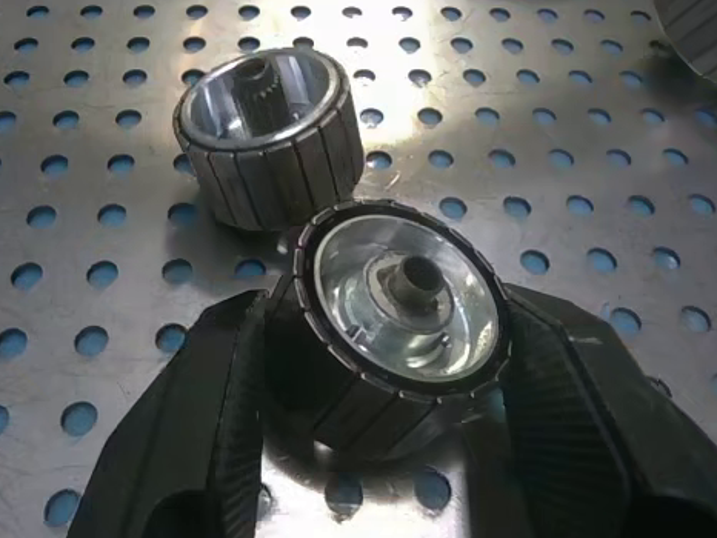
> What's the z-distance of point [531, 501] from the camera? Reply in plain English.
3.5 in.
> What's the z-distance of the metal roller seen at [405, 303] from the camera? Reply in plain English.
3.8 in.
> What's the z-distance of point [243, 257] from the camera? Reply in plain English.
5.1 in.
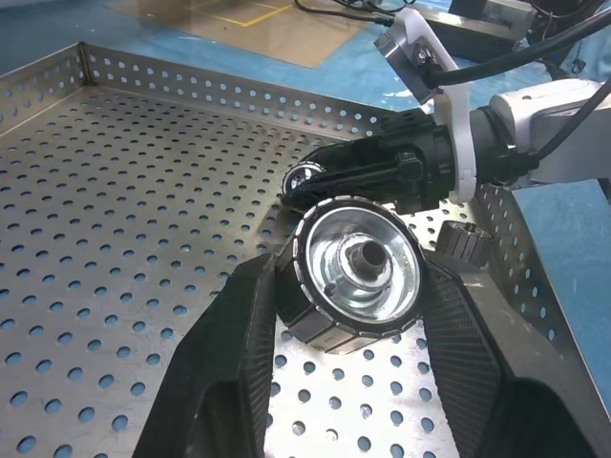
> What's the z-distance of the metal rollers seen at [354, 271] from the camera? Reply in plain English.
3.7 in.
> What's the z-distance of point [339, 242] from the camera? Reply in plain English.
4.0 in.
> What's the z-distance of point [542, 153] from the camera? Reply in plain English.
8.3 in.
